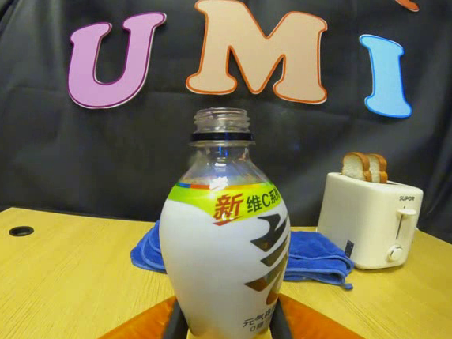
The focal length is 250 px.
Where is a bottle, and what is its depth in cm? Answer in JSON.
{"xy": [225, 222], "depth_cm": 8.8}
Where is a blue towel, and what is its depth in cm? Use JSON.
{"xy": [320, 263], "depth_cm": 34.1}
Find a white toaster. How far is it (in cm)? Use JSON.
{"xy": [369, 214], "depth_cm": 33.8}
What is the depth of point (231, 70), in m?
0.534
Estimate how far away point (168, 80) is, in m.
0.536
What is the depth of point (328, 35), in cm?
53.7
